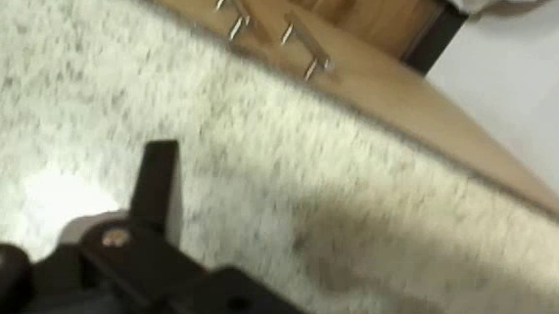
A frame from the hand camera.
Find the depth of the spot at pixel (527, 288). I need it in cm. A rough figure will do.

65 centimetres

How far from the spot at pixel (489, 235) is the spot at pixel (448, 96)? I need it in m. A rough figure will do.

0.75 metres

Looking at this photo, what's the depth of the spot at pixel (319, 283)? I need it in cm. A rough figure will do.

60 centimetres

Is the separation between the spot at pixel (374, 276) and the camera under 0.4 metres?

no

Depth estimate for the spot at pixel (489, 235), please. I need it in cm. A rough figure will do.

62 centimetres

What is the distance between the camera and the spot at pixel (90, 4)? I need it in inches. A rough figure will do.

18 inches

